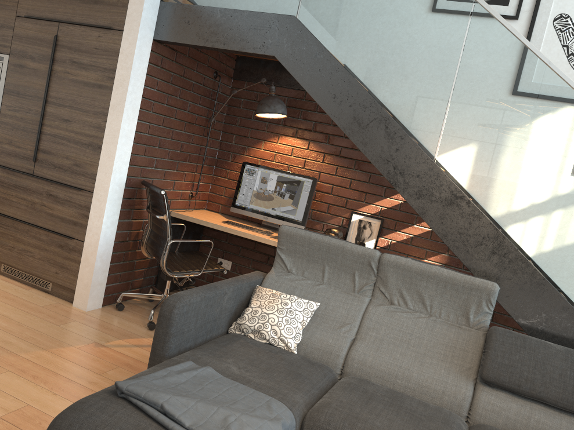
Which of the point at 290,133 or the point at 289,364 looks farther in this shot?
the point at 290,133

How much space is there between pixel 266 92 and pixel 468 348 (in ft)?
9.49

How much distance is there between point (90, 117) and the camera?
3.67 metres

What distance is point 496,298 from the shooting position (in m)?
2.72

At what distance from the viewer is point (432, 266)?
281cm

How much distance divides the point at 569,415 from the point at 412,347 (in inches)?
30.0

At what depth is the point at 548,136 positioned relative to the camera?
276cm

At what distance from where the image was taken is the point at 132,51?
3.53m

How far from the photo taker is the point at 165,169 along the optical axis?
13.7 ft

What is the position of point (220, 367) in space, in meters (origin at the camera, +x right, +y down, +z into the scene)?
(-0.29, 0.67, 2.28)

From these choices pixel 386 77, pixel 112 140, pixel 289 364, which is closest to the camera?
pixel 289 364

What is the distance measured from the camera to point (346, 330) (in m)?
2.84

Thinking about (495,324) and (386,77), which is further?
(495,324)

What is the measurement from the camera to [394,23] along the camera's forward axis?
305cm

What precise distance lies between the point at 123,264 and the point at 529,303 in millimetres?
2829

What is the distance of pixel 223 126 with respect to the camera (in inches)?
189

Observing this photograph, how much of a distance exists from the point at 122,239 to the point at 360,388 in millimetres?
2249

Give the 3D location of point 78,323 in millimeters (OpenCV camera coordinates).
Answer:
(-1409, 730, 3471)

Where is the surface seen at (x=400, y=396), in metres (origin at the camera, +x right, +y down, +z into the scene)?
(0.53, 0.85, 2.42)

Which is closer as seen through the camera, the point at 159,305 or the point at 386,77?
the point at 386,77

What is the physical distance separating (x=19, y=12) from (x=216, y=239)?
2439 mm

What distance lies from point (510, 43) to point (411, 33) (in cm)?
54

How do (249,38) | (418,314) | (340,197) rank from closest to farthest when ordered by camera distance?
(418,314) < (249,38) < (340,197)
